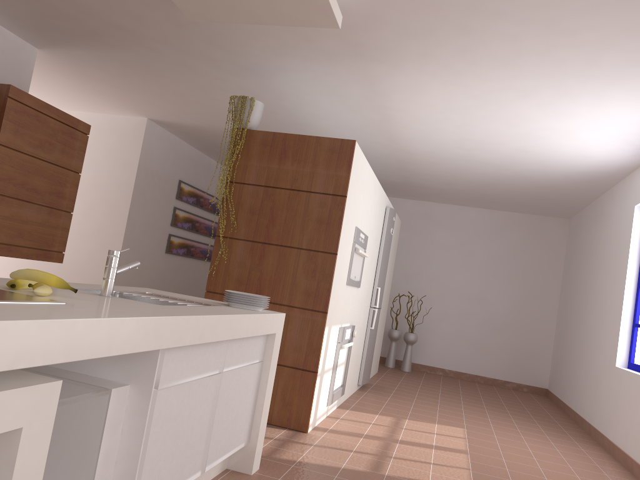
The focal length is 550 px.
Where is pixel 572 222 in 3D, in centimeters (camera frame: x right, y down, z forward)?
(348, -24, 763)

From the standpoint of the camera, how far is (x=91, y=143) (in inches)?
249

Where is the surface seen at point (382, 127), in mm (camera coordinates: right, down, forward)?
(572, -1032, 5099)

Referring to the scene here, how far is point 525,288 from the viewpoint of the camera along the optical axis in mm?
7900

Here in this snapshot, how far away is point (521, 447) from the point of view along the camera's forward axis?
428 cm

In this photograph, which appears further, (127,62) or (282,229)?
(127,62)

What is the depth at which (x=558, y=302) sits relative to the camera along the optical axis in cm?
778

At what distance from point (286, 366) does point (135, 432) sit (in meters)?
2.04

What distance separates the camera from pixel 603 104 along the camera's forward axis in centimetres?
375

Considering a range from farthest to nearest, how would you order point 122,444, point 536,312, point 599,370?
1. point 536,312
2. point 599,370
3. point 122,444

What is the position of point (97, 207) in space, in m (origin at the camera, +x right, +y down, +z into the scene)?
(-2.49, -0.36, 6.20)

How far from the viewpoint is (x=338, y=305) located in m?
4.06

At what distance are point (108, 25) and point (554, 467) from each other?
435cm

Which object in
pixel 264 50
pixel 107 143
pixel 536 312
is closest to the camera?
pixel 264 50

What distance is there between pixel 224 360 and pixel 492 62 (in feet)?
8.00

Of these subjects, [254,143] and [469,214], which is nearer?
[254,143]

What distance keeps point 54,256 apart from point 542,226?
6368mm

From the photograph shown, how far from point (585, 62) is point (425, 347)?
554 centimetres

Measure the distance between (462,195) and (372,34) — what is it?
4557 mm

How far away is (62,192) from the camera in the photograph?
4.53 m

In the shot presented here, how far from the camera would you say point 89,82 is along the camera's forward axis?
5214mm

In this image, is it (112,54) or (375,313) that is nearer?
(112,54)

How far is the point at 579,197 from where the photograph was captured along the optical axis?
6.51m
